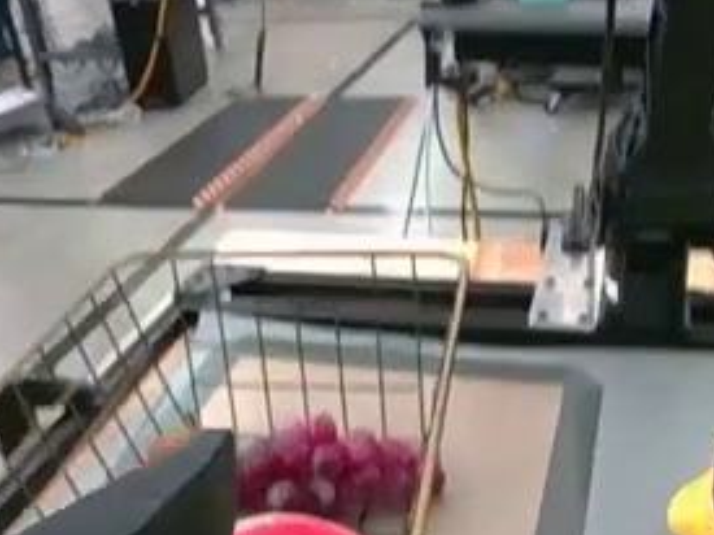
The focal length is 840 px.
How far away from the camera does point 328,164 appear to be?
3.30 m

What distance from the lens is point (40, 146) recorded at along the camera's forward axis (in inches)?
157.80

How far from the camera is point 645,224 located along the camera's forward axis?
0.55 m

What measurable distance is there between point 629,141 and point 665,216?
2.22 inches

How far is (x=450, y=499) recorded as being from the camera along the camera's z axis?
481 millimetres

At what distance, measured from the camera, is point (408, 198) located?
9.602 feet

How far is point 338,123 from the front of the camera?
3.70 metres

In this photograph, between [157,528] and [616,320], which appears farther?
[616,320]

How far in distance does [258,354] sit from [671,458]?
29.7cm

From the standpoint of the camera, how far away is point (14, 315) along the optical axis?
8.837 ft

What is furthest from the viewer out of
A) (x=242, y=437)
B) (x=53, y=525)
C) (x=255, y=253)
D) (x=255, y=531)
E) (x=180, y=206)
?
(x=180, y=206)

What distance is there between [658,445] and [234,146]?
3.35 meters

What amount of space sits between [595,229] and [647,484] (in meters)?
0.21

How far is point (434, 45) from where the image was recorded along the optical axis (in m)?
1.10

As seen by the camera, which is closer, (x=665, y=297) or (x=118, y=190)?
(x=665, y=297)

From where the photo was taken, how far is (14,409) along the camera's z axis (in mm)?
548

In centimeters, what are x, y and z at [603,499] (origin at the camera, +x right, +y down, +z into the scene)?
(14.1, 13.2, 46.4)

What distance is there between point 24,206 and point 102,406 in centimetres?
309.9

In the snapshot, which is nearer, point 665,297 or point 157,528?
point 157,528

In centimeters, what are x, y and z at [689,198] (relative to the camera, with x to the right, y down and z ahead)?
(21.2, -4.4, 52.6)

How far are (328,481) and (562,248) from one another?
0.31 metres

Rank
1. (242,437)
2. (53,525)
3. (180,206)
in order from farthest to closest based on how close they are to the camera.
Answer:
(180,206) > (242,437) > (53,525)

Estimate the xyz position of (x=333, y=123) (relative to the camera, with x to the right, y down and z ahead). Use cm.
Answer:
(-9.4, -62.1, 370.7)
